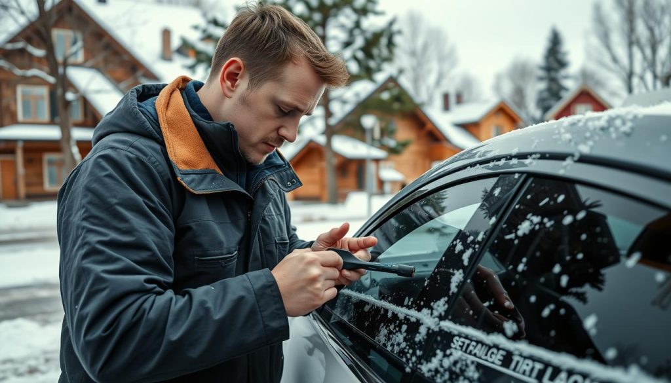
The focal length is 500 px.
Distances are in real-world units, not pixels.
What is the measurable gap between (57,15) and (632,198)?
65.4 feet

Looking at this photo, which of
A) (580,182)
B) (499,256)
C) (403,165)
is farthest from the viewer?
(403,165)

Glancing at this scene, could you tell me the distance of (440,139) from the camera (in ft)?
97.2

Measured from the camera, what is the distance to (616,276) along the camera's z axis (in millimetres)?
832

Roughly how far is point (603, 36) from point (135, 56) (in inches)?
992

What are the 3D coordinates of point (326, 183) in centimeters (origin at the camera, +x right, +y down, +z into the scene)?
(-44, -39, 2483)

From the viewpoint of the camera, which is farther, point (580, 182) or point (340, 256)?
point (340, 256)

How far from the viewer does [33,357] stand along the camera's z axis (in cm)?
440

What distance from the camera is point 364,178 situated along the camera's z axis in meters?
26.3

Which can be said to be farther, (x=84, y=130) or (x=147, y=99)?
(x=84, y=130)

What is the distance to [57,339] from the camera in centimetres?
498

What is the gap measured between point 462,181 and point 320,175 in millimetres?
24306

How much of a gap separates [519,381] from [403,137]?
93.9 ft

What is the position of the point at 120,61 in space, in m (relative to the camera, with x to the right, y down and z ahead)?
(-10.49, -6.32, 24.30)

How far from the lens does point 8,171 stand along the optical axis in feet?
73.7

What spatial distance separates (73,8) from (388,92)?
13.8m

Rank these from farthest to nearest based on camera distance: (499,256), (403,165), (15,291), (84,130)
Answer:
1. (403,165)
2. (84,130)
3. (15,291)
4. (499,256)

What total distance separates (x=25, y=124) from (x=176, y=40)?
9092 millimetres

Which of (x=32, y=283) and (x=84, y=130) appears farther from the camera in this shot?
(x=84, y=130)

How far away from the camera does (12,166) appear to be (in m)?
22.5

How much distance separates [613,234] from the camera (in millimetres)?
850

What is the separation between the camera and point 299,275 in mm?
1221

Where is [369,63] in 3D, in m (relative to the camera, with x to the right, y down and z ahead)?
(1.25, -4.77, 18.52)
